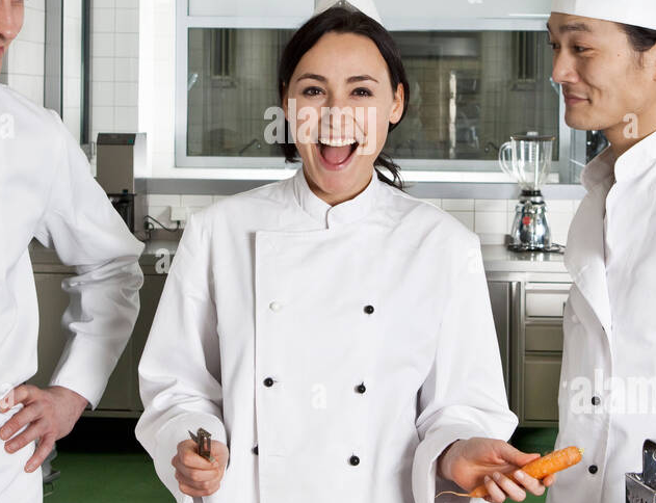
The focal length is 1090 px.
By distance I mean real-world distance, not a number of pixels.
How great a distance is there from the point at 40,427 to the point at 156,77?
384 cm

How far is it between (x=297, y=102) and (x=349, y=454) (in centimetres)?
48

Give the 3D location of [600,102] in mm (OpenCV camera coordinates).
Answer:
(366, -201, 1455)

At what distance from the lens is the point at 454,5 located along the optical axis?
512 centimetres

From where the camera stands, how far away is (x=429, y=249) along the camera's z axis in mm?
1532

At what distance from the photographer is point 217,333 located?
1.55 m

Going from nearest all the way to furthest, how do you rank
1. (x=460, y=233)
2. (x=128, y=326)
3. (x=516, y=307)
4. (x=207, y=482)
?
(x=207, y=482) → (x=460, y=233) → (x=128, y=326) → (x=516, y=307)

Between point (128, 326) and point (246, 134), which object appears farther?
point (246, 134)

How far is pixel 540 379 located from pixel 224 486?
315cm

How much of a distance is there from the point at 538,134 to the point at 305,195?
3.65 m

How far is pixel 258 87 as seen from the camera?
17.2 ft

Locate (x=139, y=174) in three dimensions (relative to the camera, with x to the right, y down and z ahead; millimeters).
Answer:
(-844, -348, 4861)

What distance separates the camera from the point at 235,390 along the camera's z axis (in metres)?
1.48

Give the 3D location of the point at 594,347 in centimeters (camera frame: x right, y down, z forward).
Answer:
(36, 13, 148)

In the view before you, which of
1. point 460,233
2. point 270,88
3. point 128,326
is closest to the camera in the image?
point 460,233

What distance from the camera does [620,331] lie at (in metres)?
1.43

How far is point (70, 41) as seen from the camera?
5.06 meters

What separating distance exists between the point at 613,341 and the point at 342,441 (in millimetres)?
379

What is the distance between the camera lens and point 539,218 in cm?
470

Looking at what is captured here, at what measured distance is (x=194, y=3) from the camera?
17.2ft

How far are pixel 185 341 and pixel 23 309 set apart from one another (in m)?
0.30

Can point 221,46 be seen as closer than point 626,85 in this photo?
No

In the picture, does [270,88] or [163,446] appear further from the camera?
[270,88]
